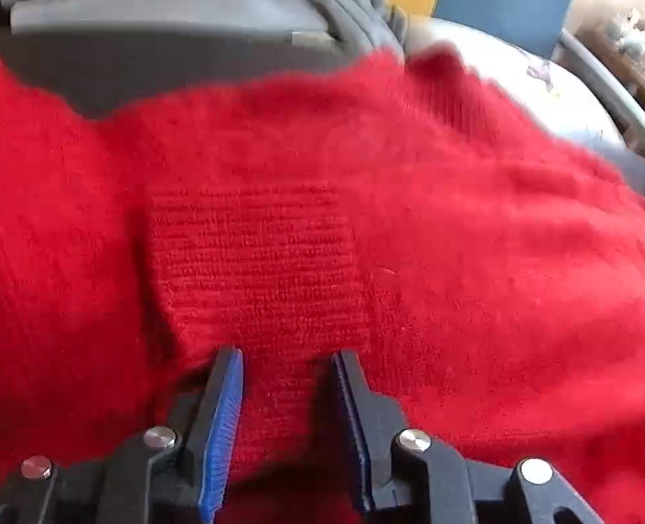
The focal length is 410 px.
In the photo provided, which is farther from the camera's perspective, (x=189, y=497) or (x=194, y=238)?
(x=194, y=238)

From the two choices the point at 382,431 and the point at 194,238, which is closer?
the point at 382,431

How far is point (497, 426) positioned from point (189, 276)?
10.4 cm

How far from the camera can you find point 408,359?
0.117 metres

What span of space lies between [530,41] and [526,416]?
39.26 inches

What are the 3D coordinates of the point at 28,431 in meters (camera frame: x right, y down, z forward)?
(-0.084, 0.051, 0.089)

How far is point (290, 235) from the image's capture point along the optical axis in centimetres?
12.1

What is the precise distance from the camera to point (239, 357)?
0.105m

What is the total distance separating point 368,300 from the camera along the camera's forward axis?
0.390ft

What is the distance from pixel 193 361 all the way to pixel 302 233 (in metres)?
0.049

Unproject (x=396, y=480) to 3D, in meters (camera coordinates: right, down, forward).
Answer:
(0.015, 0.041, 0.069)

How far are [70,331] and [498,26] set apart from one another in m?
0.986

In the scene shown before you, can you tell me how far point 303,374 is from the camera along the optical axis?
0.366ft

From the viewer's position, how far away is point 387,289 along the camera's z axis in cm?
12.2

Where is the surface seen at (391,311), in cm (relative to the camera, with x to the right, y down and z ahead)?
(2.0, 1.4, 11.9)

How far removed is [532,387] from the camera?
4.84 inches

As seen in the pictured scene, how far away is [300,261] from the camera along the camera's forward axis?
0.390ft

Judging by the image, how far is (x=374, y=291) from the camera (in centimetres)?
12.0

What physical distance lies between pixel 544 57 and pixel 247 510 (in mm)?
1103

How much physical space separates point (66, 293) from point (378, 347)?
0.296ft

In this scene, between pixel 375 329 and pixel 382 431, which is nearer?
pixel 382 431
